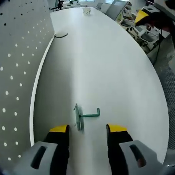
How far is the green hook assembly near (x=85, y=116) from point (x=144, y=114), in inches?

I'd say 5.0in.

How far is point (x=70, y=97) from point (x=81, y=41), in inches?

I'd say 7.4in.

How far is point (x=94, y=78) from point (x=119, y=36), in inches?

I'd say 9.6in.

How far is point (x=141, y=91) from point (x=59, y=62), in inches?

I'd say 8.4in.

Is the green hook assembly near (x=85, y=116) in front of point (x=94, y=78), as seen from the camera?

yep

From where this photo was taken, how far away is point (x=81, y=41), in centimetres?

22.1cm from the camera.

